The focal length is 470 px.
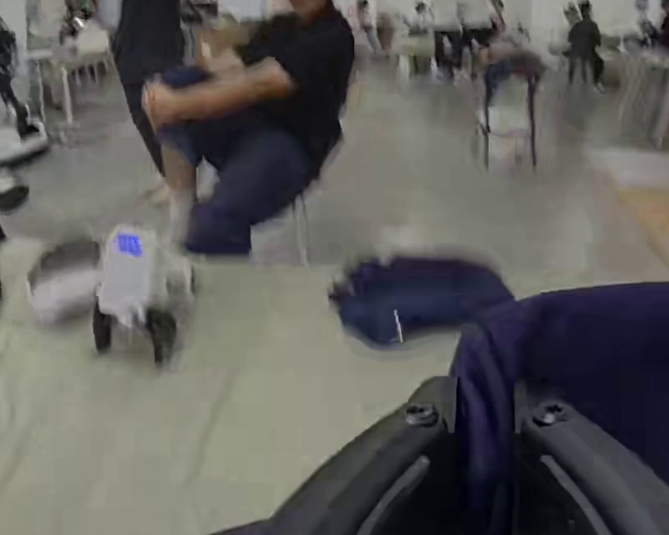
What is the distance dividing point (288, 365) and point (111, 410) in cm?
28.3

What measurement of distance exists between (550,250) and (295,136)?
120.3 centimetres

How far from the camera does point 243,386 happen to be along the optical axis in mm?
696

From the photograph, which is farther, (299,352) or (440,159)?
(440,159)

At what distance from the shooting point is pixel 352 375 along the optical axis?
701mm

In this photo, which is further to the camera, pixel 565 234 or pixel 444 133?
pixel 444 133

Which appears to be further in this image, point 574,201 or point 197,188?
point 574,201

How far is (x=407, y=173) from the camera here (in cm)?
283.3

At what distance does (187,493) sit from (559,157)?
3217mm

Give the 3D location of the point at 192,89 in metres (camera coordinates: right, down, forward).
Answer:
(-0.395, -0.441, 1.177)

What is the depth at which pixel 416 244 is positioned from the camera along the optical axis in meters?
2.03

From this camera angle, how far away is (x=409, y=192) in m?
2.55

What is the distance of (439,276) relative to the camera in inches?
31.37

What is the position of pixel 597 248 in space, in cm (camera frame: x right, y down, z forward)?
(113.8, -6.1, 184.2)

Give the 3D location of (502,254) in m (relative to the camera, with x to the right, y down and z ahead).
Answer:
(0.696, -0.048, 1.884)

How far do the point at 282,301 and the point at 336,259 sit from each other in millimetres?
1102

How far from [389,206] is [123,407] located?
6.277 feet

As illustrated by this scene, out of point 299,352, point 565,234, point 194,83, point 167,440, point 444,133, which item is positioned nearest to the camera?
point 167,440

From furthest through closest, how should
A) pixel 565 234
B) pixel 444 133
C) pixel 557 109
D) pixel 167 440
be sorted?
pixel 557 109
pixel 444 133
pixel 565 234
pixel 167 440

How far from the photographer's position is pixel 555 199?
2.36 metres

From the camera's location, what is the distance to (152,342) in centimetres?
75.5

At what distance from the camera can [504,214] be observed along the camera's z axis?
7.301ft

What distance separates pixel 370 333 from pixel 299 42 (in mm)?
931
